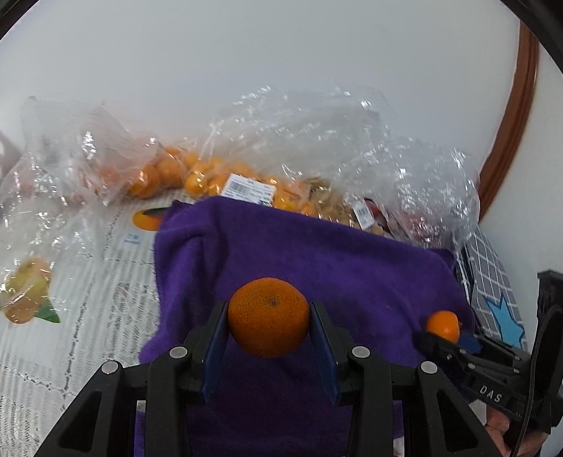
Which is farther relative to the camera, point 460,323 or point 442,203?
point 442,203

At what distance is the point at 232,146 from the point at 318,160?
12.2 cm

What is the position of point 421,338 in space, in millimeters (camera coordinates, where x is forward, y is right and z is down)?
(177, 135, 101)

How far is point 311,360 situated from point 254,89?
1.107 ft

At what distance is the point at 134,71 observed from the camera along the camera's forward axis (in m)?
0.232

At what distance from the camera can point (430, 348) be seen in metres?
0.165

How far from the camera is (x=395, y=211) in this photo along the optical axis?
12.83 inches

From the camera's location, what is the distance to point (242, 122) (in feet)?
0.936

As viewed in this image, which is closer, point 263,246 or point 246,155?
point 263,246

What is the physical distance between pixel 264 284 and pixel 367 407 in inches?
3.07

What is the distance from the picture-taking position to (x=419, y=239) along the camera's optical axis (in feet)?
1.090

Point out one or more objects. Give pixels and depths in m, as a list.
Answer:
- round orange mandarin (268,316): 0.102 m

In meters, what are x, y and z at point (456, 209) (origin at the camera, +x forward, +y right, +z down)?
(0.302, 0.281, -0.037)

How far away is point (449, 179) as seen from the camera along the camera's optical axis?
286 mm

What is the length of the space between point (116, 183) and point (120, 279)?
99 millimetres

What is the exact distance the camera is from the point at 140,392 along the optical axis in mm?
54

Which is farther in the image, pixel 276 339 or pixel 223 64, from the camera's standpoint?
pixel 223 64

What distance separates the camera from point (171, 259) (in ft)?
0.502
